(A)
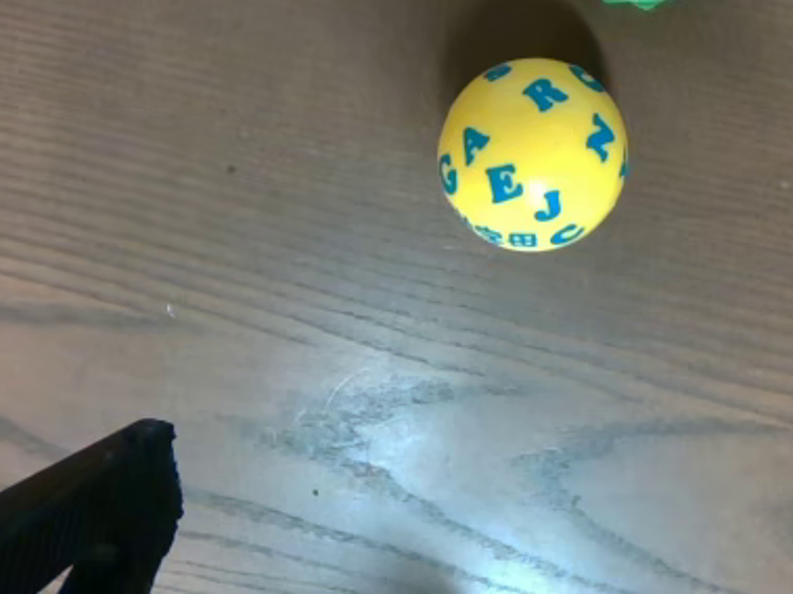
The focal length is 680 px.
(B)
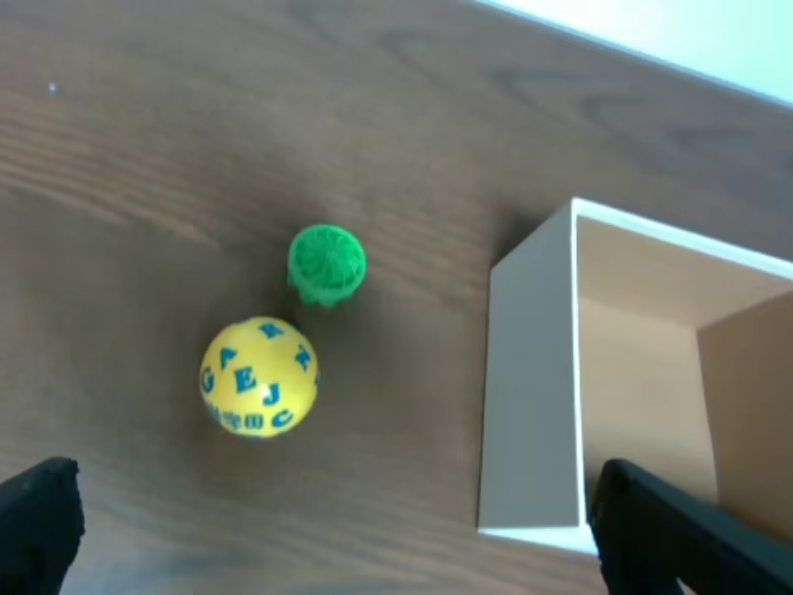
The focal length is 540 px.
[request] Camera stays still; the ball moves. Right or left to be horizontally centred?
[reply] Right
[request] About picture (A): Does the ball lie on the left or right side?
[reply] Right
